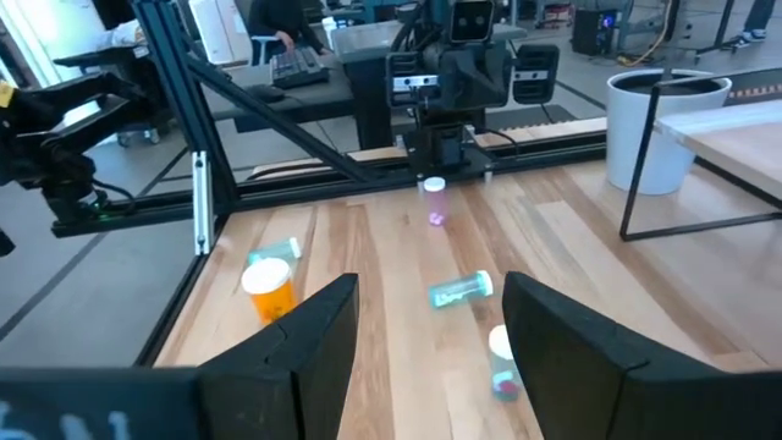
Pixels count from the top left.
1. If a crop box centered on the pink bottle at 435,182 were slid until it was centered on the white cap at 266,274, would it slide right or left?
left
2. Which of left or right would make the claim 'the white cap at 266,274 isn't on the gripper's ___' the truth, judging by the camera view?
right
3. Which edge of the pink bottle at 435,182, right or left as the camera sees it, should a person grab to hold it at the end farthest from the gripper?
right
